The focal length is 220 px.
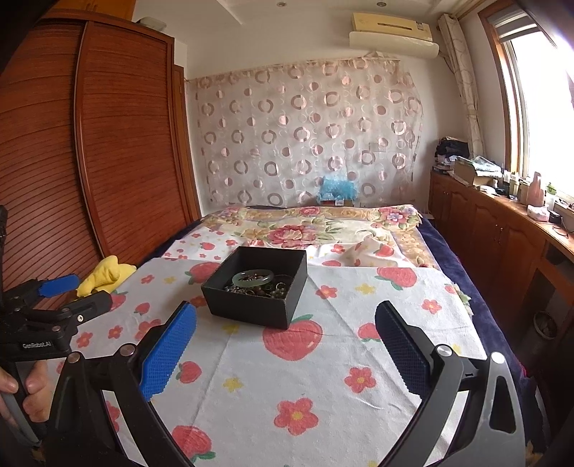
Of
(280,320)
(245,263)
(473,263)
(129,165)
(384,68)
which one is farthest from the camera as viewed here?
(384,68)

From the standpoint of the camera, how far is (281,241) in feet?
3.768

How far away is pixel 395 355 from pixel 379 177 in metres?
2.135

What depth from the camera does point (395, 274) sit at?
36.8 centimetres

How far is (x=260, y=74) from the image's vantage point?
1.683 meters

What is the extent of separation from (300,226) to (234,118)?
1434mm

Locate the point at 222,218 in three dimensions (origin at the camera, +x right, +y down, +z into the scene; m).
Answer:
(-0.425, -0.159, 1.426)

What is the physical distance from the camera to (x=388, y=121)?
1.666 metres

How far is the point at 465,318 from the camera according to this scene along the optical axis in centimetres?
23.8

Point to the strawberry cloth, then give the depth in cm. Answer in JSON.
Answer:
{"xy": [323, 359], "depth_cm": 23.6}

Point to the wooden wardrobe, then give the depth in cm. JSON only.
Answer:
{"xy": [118, 144], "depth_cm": 75.7}

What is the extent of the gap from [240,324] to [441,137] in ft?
7.726

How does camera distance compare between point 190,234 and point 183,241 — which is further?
point 190,234

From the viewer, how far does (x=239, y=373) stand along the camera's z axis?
225 mm

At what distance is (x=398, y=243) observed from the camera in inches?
40.19

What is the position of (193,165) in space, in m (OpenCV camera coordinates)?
(-1.028, -0.855, 2.201)

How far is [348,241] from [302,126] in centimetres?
134.6

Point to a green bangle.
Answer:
[253, 278]

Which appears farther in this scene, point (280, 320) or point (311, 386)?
point (280, 320)

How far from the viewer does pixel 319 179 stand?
2086 millimetres
